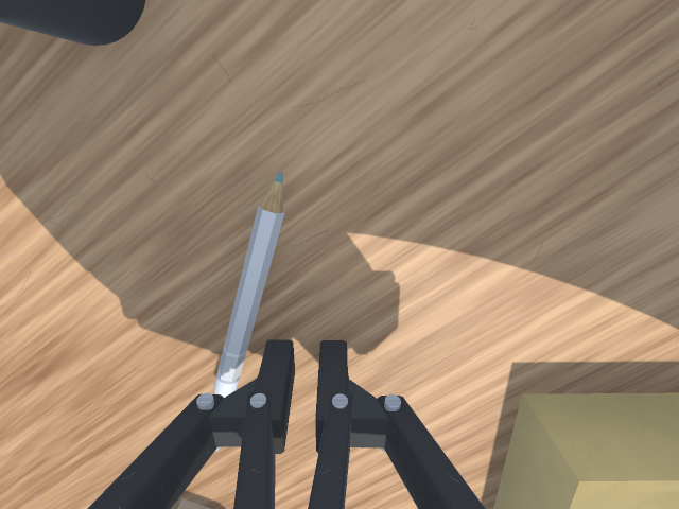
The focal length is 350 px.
[request] Does the end effector need a leftward or rightward shift to align with the pencil located at (250, 287)? Tell me briefly.
[reply] Easy: left.
[request] How far away is the spot at (367, 237) from the hand's fingertips? Tell me briefly.
[reply] The spot at (367, 237) is 0.049 m away.
[request] So if I just push forward from here, do I pass within 0.05 m of the spot at (303, 94)? Return a boolean.
[reply] false
[request] Need to align with the spot at (39, 193): what's my horizontal and vertical correction? Tell me briefly.
[reply] Move the gripper 0.081 m to the left and 0.058 m up.
[request] Along the gripper frame's vertical axis, how far is the pencil located at (250, 287) from where the gripper points? Tell me briefly.
[reply] 0.030 m up relative to the gripper axis.
